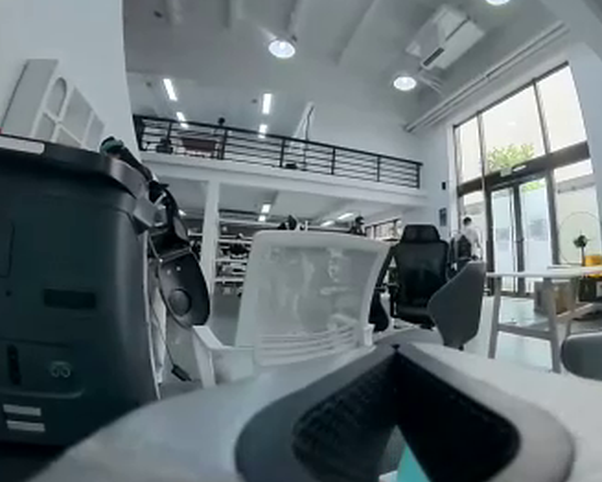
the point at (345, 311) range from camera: 3 feet.
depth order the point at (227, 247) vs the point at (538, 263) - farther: The point at (227, 247).
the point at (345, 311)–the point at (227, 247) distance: 17 feet.
